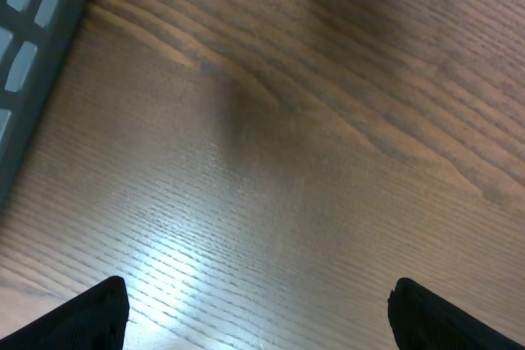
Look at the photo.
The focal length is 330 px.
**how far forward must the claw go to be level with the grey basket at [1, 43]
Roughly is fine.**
roughly 8cm

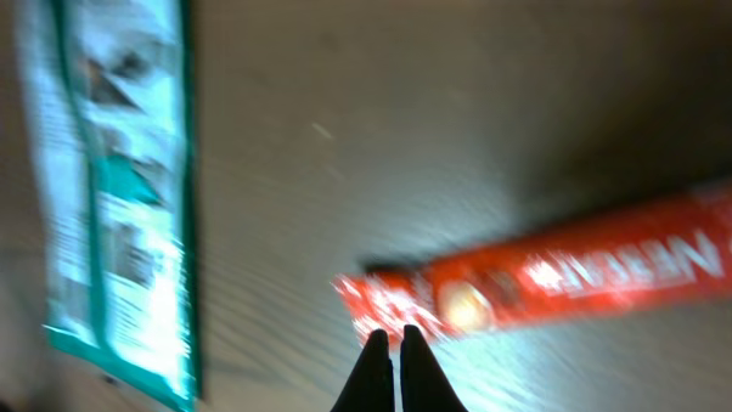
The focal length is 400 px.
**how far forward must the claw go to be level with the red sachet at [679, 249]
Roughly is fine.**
roughly 2cm

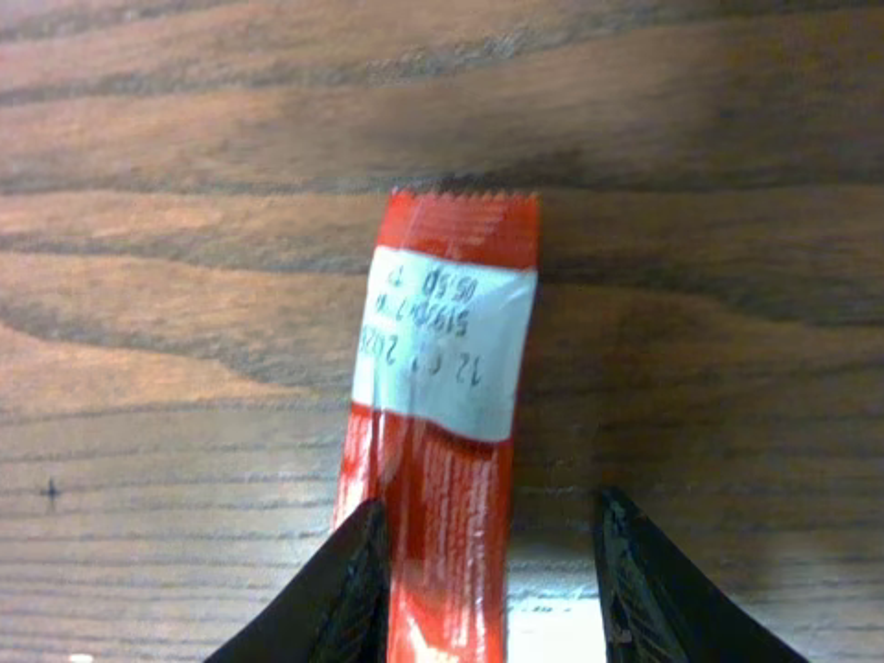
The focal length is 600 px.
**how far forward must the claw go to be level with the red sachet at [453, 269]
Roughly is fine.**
roughly 1cm

